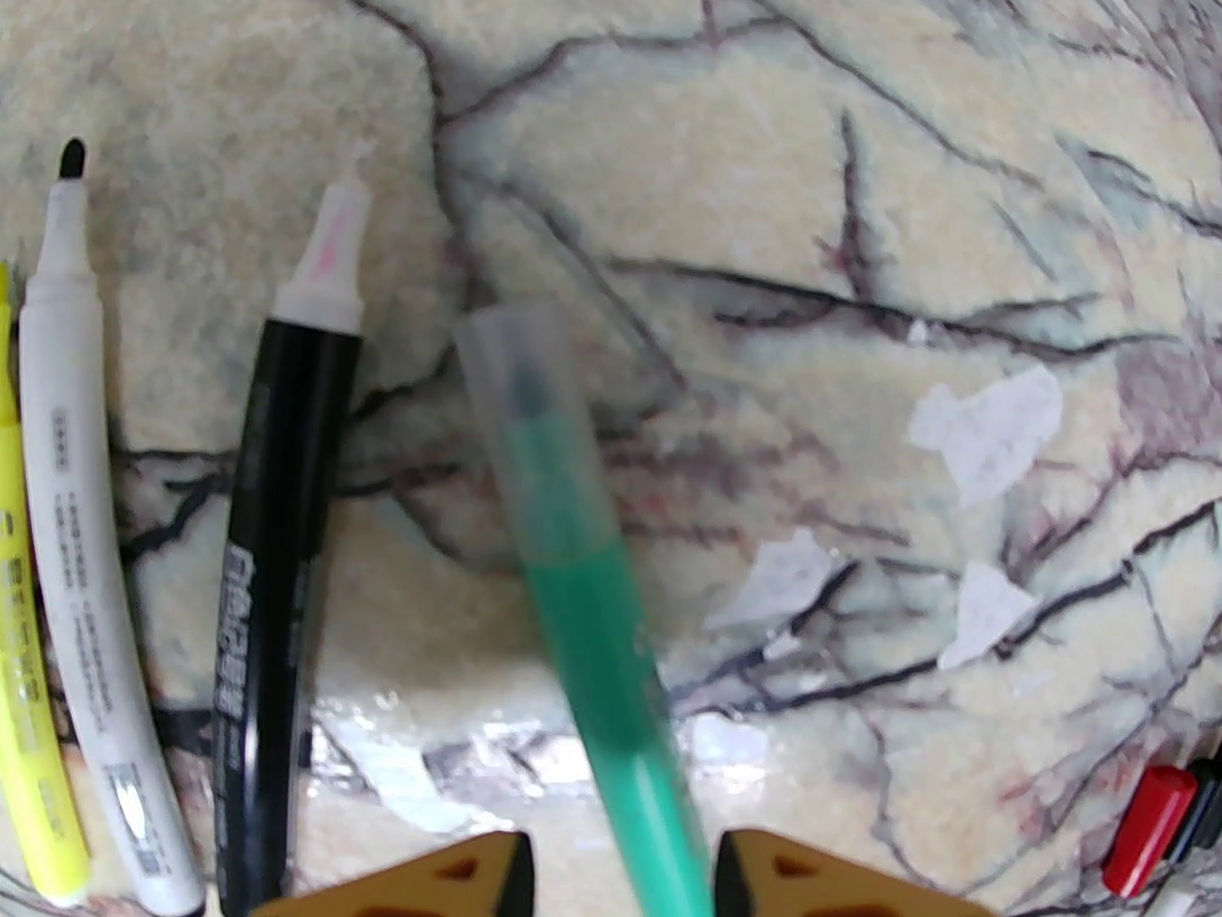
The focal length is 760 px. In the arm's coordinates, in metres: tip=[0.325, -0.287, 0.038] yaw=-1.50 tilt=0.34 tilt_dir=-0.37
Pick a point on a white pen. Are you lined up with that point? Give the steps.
White pen: pixel (82, 565)
Where the gripper would land: (564, 734)
Gap right in the image ≈ -0.074 m
Gap up in the image ≈ 0.033 m
Image right, in the arm's axes = (cos(yaw), sin(yaw)) = (cos(-1.50), sin(-1.50)) = (0.071, -0.997)
Image up, in the arm's axes = (-sin(yaw), cos(yaw)) = (0.997, 0.071)
Move = gap right · image right + gap up · image up = -0.074 · (0.071, -0.997) + 0.033 · (0.997, 0.071) = (0.028, 0.076) m
Goal = tip + move = (0.325, -0.287) + (0.028, 0.076) = (0.353, -0.211) m
Distance to move = √(0.028² + 0.076²) = 0.081 m
Lined up (within 0.02 m)? 0.081 ≥ 0.02, so no
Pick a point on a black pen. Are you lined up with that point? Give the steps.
Black pen: pixel (272, 609)
Where the gripper would land: (564, 734)
Gap right in the image ≈ -0.042 m
Gap up in the image ≈ 0.028 m
Image right, in the arm's axes = (cos(yaw), sin(yaw)) = (cos(-1.50), sin(-1.50)) = (0.071, -0.997)
Image up, in the arm's axes = (-sin(yaw), cos(yaw)) = (0.997, 0.071)
Move = gap right · image right + gap up · image up = -0.042 · (0.071, -0.997) + 0.028 · (0.997, 0.071) = (0.025, 0.044) m
Goal = tip + move = (0.325, -0.287) + (0.025, 0.044) = (0.350, -0.243) m
Distance to move = √(0.025² + 0.044²) = 0.051 m
Lined up (within 0.02 m)? 0.051 ≥ 0.02, so no
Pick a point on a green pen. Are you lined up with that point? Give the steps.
Green pen: pixel (586, 609)
Where the gripper would land: (564, 734)
Gap right in the image ≈ 0.003 m
Gap up in the image ≈ 0.026 m
Image right, in the arm's axes = (cos(yaw), sin(yaw)) = (cos(-1.50), sin(-1.50)) = (0.071, -0.997)
Image up, in the arm's axes = (-sin(yaw), cos(yaw)) = (0.997, 0.071)
Move = gap right · image right + gap up · image up = 0.003 · (0.071, -0.997) + 0.026 · (0.997, 0.071) = (0.026, -0.001) m
Goal = tip + move = (0.325, -0.287) + (0.026, -0.001) = (0.351, -0.288) m
Distance to move = √(0.026² + (-0.001)²) = 0.026 m
Lined up (within 0.02 m)? 0.026 ≥ 0.02, so no
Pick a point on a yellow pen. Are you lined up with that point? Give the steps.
Yellow pen: pixel (14, 609)
Where the gripper would land: (564, 734)
Gap right in the image ≈ -0.094 m
Gap up in the image ≈ 0.025 m
Image right, in the arm's axes = (cos(yaw), sin(yaw)) = (cos(-1.50), sin(-1.50)) = (0.071, -0.997)
Image up, in the arm's axes = (-sin(yaw), cos(yaw)) = (0.997, 0.071)
Move = gap right · image right + gap up · image up = -0.094 · (0.071, -0.997) + 0.025 · (0.997, 0.071) = (0.018, 0.095) m
Goal = tip + move = (0.325, -0.287) + (0.018, 0.095) = (0.343, -0.192) m
Distance to move = √(0.018² + 0.095²) = 0.097 m
Lined up (within 0.02 m)? 0.097 ≥ 0.02, so no
